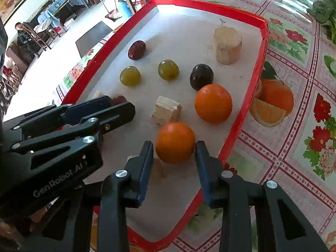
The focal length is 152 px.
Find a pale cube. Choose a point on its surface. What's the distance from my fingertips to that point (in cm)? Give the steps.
Where the fingertips would meet: pixel (174, 149), depth ≈ 12.9 cm
Pale cube: pixel (166, 110), depth ≈ 13.6 cm
Forward = object depth - fingertip depth = 13.6 - 12.9 = 0.7 cm
Right of the fingertips ≈ -0.7 cm
Down from the fingertips ≈ -3.4 cm
Straight-line distance = √(forward² + right² + down²) = √(0.7² + (-0.7)² + (-3.4)²) = 3.5 cm
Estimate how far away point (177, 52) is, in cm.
19.1
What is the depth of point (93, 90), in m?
0.20
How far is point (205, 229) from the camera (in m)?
0.11
